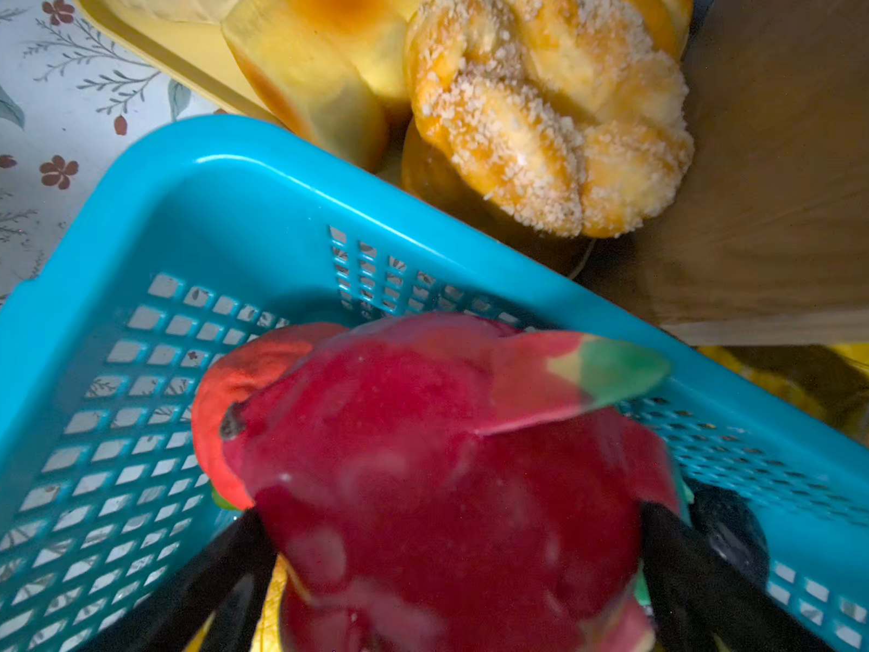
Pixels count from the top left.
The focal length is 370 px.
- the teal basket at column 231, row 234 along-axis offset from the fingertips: 6 cm
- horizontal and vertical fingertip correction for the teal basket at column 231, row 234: Left: 7 cm / up: 6 cm
